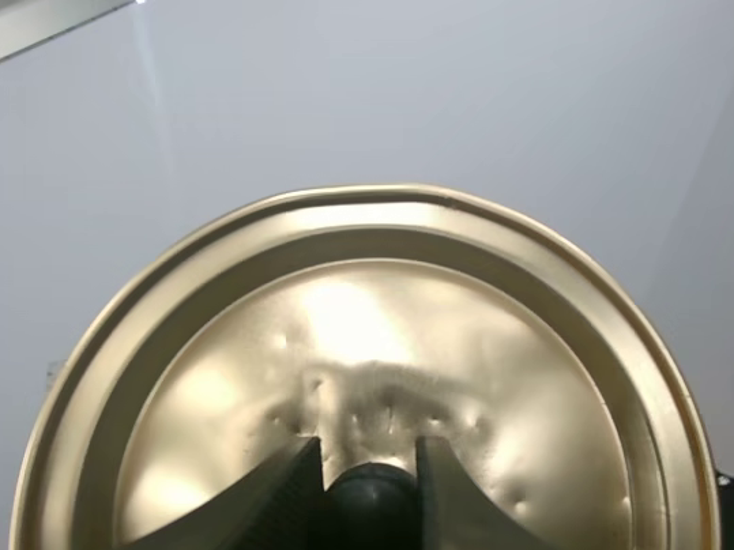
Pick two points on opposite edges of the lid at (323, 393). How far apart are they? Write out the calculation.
Real size ≈ 16.3 cm
Edges: (65, 366), (703, 433)
Size in pixels = √((703 − 65)² + (433 − 366)²) = 642 px
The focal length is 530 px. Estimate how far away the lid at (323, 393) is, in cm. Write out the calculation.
Distance from the camera = focal length × real size ÷ size in pixels = 530 × 16.3 ÷ 642 = 13.5 cm
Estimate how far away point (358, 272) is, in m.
0.151
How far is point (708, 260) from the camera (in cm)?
55.3
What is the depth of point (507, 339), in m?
0.146
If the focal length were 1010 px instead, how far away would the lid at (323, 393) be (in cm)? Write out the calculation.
Distance from the camera = focal length × real size ÷ size in pixels = 1010 × 16.3 ÷ 642 = 25.6 cm
